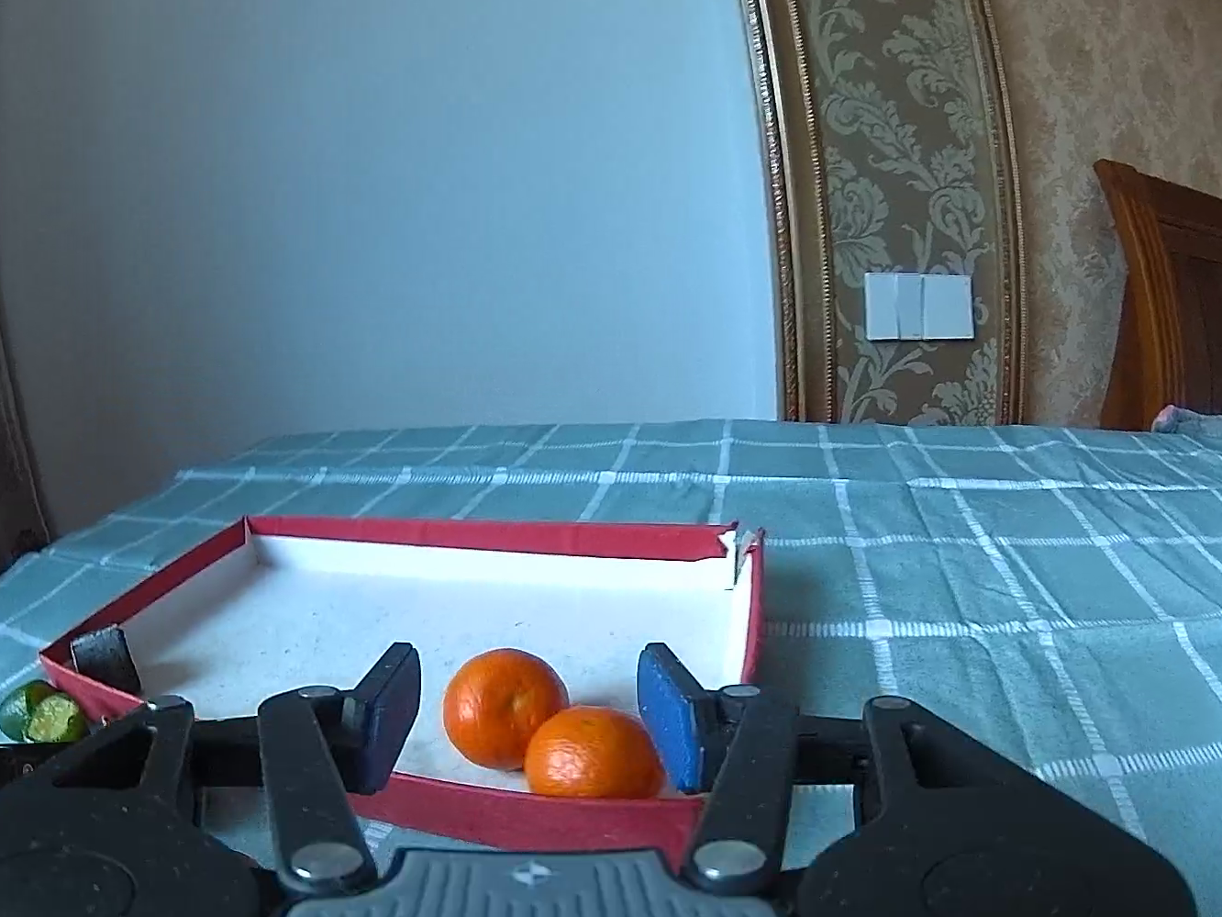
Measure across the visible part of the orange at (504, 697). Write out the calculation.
Real span ~ 4.6 cm
Opposite edges: (462, 755), (536, 656)
Apparent span = sqrt((536 - 462)**2 + (755 - 656)**2) = 124 px
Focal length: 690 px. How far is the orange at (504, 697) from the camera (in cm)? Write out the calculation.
Depth = focal length * real span / apparent span = 690 * 4.6 / 124 = 25.6 cm
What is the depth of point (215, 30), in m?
0.785
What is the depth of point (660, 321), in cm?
88.1
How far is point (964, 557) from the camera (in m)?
0.344
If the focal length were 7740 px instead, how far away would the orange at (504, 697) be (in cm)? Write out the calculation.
Depth = focal length * real span / apparent span = 7740 * 4.6 / 124 = 287.1 cm
